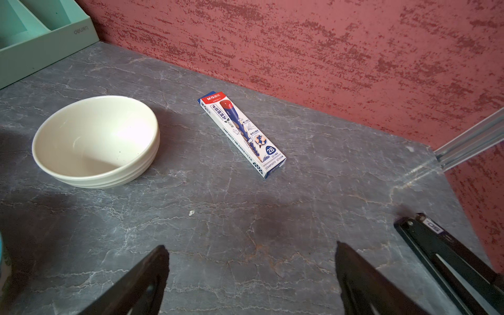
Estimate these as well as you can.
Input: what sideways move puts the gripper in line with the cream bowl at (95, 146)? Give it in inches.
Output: left by 8
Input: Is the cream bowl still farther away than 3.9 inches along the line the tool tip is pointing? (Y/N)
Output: Y.
